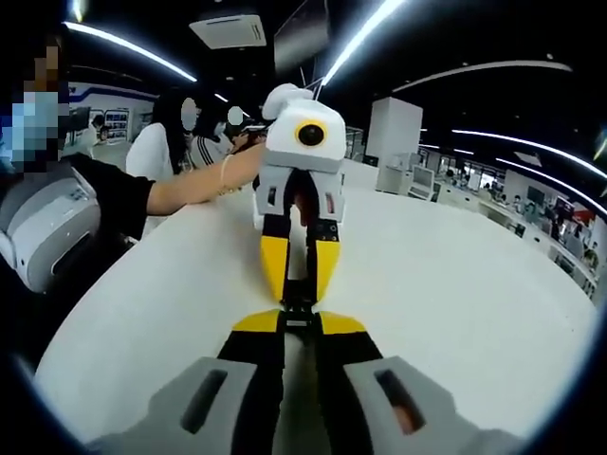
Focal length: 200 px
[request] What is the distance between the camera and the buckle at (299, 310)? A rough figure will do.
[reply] 0.14 metres
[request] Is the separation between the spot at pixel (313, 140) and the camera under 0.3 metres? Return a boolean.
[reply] True
